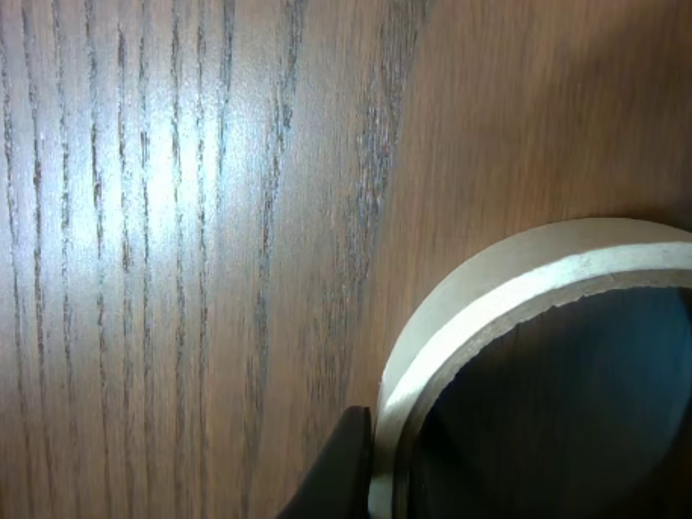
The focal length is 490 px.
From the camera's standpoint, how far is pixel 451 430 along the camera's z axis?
10.6cm

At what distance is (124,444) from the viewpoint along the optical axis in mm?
116

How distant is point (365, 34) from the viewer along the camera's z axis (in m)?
0.090

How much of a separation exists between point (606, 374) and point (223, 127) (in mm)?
92

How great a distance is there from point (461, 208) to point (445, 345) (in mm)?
33

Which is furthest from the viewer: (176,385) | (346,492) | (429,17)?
(176,385)

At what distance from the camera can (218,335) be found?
0.350 feet

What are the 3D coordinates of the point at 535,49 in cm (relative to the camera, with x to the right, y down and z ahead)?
(3.5, -3.8, 8.7)

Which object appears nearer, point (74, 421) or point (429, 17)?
point (429, 17)

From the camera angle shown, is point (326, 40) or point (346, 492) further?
point (326, 40)

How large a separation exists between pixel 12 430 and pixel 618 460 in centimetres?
13.6

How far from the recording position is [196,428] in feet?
0.370

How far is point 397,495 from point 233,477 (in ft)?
0.167

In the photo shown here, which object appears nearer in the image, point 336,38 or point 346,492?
point 346,492

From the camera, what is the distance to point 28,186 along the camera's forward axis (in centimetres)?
10.4

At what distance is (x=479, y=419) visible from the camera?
0.104 meters

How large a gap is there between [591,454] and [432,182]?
6.9 centimetres

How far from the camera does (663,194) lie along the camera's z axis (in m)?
0.090

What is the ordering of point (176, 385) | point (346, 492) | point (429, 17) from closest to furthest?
point (346, 492)
point (429, 17)
point (176, 385)

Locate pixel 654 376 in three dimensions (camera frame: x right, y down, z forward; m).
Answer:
(0.065, 0.025, 0.098)

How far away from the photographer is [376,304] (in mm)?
102

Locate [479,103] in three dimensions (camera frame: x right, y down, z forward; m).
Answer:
(0.025, -0.029, 0.090)

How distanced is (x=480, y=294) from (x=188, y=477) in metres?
0.084
